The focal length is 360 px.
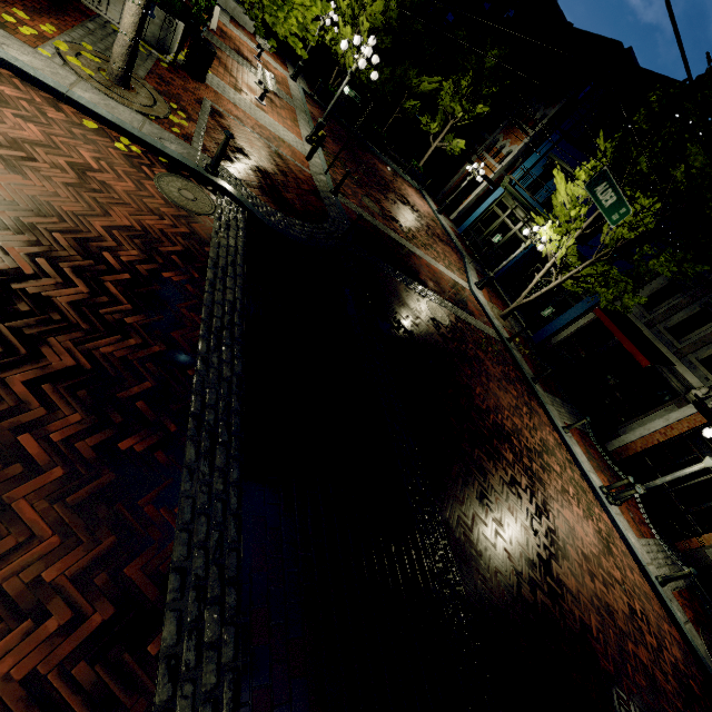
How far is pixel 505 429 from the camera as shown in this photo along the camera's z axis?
352 inches

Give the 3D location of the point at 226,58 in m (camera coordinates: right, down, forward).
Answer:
(-4.72, -10.83, 12.96)

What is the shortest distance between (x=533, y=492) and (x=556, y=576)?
5.79 feet

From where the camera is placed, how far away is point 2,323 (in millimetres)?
3180

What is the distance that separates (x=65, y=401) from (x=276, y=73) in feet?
64.6

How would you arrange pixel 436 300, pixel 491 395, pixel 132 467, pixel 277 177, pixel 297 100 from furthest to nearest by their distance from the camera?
pixel 297 100 > pixel 436 300 > pixel 491 395 > pixel 277 177 > pixel 132 467

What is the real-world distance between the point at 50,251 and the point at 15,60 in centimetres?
384

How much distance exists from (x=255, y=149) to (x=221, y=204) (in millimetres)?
3503

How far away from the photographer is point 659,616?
8086mm

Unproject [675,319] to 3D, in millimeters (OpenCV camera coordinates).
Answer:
(12466, -1409, 13875)

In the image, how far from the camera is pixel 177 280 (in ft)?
15.9

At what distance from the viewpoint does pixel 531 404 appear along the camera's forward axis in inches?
456

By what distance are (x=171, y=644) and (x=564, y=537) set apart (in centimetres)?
772

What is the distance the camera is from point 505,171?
77.6 feet

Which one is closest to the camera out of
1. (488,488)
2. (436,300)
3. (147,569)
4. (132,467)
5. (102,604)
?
(102,604)

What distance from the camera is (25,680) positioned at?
211 centimetres

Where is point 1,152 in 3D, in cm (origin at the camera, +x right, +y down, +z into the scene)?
(-426, -244, 428)

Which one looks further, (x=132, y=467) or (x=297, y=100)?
(x=297, y=100)

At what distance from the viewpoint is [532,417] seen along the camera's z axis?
427 inches

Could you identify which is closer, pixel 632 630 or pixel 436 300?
pixel 632 630

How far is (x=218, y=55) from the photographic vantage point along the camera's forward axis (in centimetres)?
1259

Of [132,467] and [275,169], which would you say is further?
[275,169]

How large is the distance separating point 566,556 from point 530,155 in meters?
24.2
